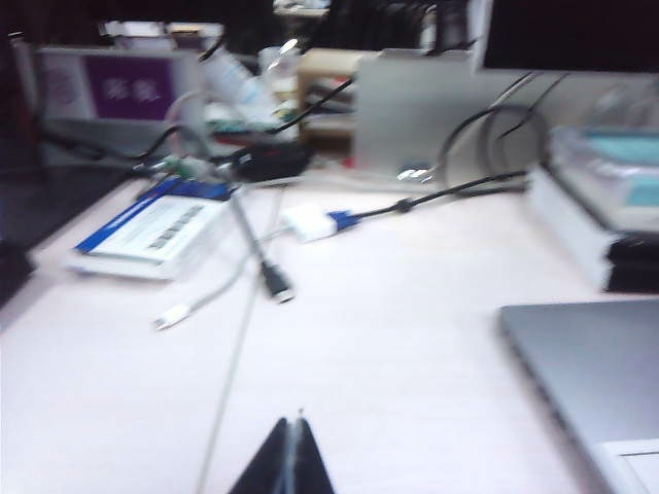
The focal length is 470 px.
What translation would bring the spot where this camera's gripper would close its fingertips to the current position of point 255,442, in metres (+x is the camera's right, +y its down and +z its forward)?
(-0.041, 0.079, 0.189)

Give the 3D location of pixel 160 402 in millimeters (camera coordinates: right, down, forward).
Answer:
(-117, 101, 307)

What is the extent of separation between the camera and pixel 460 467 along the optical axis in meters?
0.271

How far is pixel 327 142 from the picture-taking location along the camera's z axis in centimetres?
71.4

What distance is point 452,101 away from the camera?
608mm

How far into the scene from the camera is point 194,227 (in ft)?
1.554

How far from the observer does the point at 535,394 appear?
320 millimetres

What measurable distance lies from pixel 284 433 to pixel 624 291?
43.6 cm

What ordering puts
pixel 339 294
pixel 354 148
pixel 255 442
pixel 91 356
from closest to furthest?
pixel 255 442 < pixel 91 356 < pixel 339 294 < pixel 354 148

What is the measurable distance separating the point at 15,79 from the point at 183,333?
0.395 meters

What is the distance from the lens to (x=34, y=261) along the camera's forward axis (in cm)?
42.3

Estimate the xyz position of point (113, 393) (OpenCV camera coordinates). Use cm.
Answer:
(-15.0, 9.7, 31.4)

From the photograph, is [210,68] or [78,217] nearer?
[78,217]

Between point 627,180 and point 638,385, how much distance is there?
205mm

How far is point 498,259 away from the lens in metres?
0.478

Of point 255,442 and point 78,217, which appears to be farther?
point 78,217

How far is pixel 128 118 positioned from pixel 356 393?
48.7 cm

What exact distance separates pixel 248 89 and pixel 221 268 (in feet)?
1.204

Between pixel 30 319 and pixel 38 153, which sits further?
pixel 38 153

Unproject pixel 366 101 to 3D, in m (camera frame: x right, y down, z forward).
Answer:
(0.037, -0.194, 0.616)

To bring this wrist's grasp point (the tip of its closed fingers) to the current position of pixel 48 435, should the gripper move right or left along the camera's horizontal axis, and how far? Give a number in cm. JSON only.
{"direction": "left", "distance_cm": 16.6}

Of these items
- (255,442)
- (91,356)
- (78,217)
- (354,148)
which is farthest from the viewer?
(354,148)

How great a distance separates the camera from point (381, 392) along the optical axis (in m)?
0.319

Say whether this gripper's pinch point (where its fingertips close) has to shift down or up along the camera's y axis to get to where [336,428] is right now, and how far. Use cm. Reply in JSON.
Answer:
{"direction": "down", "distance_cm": 7.5}

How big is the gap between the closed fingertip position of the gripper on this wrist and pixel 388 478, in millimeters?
196

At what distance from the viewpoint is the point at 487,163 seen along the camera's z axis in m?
0.636

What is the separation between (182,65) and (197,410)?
0.437 meters
